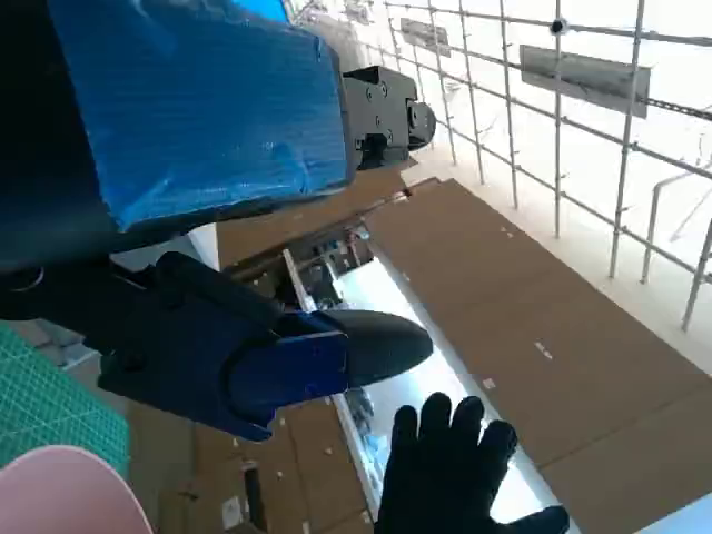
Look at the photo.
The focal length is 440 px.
**Depth to the spot at pixel (496, 299), please.
A) 6.64 m
B) 4.21 m
C) 1.69 m
D) 2.67 m**
D

**What distance is the spot at pixel (576, 188) from the camera at?
A) 6.92 m
B) 1.66 m
C) 3.38 m
D) 14.14 m**
C

**What is the range offset of the spot at pixel (334, 234) behind the spot at pixel (561, 170)?
A) 0.15 m
B) 0.25 m
C) 0.73 m
D) 0.43 m**
C

**How far would I have to move to get from the spot at pixel (576, 188) to the spot at pixel (600, 129) in a straight line?
A) 0.55 m
B) 1.18 m
C) 0.26 m**
A

**What's the depth of the spot at pixel (339, 429) in this frame?
A) 1.48 m
B) 2.21 m**
B

**What's the camera's distance to the spot at pixel (600, 129)?
A) 5.18 m
B) 2.94 m
C) 9.12 m
D) 16.07 m**
B

